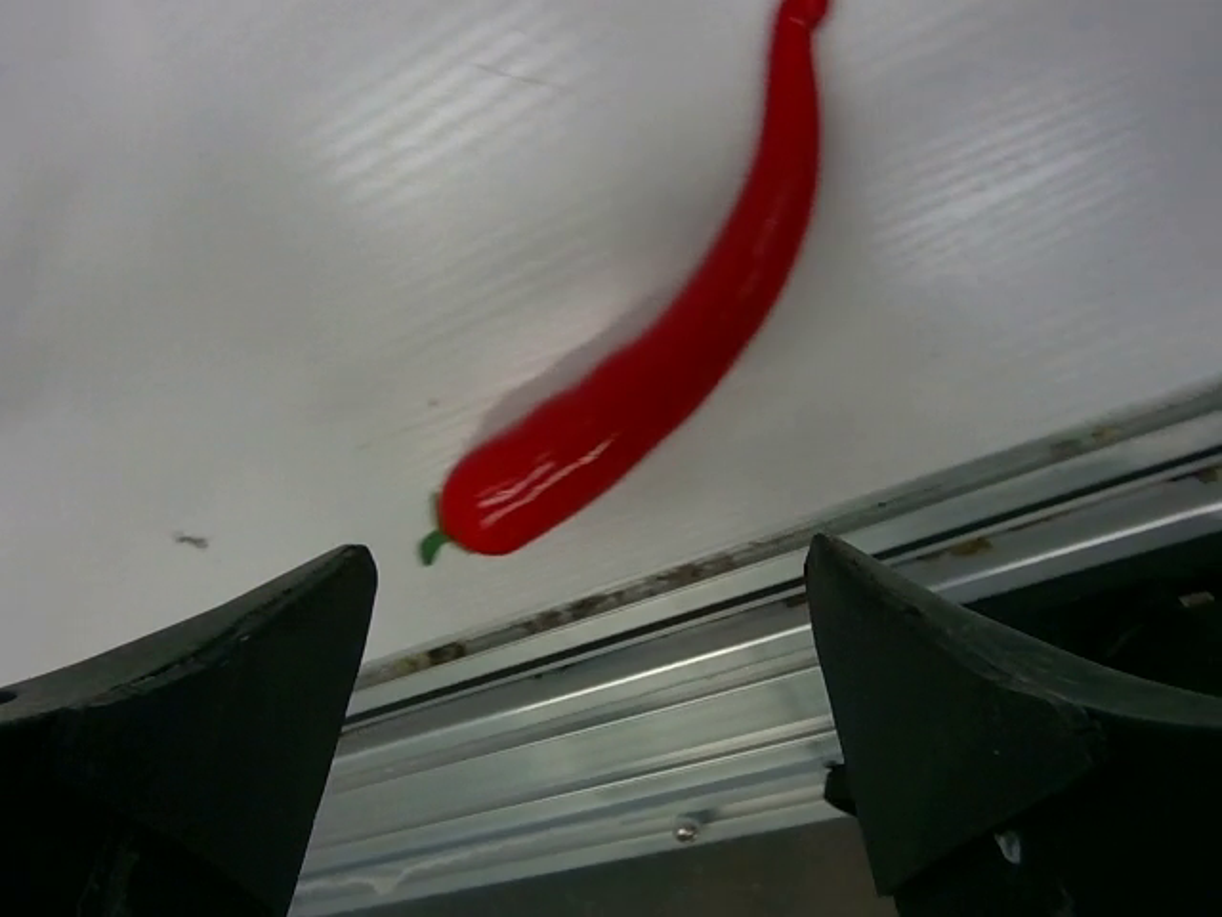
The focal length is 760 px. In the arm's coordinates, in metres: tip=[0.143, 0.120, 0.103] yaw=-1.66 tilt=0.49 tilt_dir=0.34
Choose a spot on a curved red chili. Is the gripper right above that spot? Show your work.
Curved red chili: at (537, 472)
Spot straight below the gripper: (640, 448)
Offset right in the picture ~ -0.027 m
Offset up in the picture ~ -0.007 m
Picture right, in the arm's axes = (cos(yaw), sin(yaw)) = (cos(-1.66), sin(-1.66)) = (-0.089, -0.996)
Picture up, in the arm's axes = (-sin(yaw), cos(yaw)) = (0.996, -0.089)
Move = offset right * picture right + offset up * picture up = -0.027 * (-0.089, -0.996) + (-0.007) * (0.996, -0.089) = (-0.005, 0.028) m
Target = tip + move = (0.143, 0.120) + (-0.005, 0.028) = (0.138, 0.148) m
Distance to move = sqrt((-0.005)**2 + 0.028**2) = 0.028 m
Lined up (within 0.02 m)? 0.028 >= 0.02, so no
